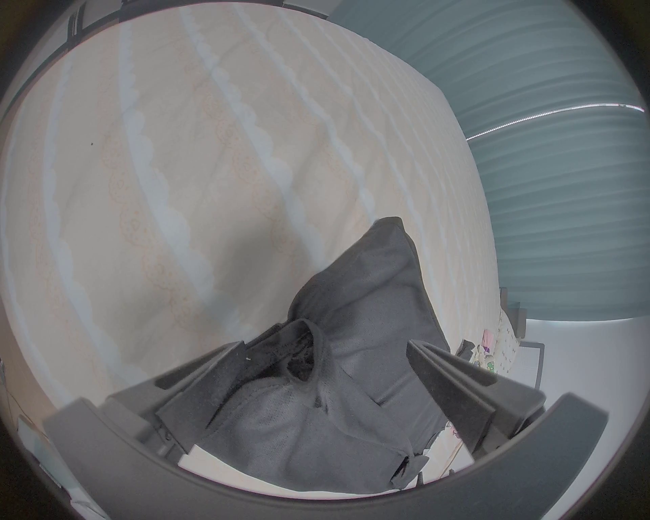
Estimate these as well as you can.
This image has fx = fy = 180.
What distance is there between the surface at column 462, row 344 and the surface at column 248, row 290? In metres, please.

0.498 metres

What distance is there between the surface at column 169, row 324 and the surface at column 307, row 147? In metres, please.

0.161 metres

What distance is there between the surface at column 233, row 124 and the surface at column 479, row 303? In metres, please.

0.719 metres

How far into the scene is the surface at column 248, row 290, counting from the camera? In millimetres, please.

106 millimetres

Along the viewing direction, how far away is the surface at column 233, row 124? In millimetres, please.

99 millimetres

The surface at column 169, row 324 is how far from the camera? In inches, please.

3.0 inches

